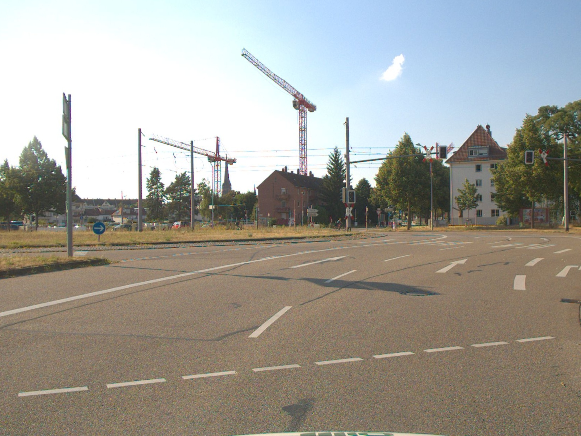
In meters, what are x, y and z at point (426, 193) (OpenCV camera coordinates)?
(17.34, -3.01, 74.10)

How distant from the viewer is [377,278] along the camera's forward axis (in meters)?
14.3

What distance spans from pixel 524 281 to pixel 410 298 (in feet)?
13.2

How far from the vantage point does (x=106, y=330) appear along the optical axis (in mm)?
7988

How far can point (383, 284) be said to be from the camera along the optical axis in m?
13.2

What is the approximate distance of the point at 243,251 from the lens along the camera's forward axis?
24512mm

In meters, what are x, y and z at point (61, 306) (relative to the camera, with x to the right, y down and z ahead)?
(-3.94, 1.44, 10.27)

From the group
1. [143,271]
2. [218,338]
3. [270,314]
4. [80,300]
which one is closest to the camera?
[218,338]

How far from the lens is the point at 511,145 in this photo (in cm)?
6189

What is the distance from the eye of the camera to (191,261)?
19968 mm

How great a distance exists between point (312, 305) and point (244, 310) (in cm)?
124

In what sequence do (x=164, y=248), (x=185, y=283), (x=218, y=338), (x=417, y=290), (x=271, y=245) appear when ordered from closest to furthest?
(x=218, y=338) → (x=417, y=290) → (x=185, y=283) → (x=164, y=248) → (x=271, y=245)

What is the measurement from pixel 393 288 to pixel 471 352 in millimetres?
5861

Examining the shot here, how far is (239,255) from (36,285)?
10.0 meters

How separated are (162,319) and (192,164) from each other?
51114 millimetres

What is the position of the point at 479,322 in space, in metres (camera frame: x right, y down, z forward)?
(2.77, 1.45, 8.50)

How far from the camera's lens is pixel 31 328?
8158 mm

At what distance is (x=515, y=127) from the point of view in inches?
2378

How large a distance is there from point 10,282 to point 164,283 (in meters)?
3.57

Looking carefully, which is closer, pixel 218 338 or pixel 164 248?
pixel 218 338

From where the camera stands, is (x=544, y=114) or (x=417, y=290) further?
(x=544, y=114)

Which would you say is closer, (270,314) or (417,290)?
(270,314)

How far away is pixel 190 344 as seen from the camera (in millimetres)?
7059
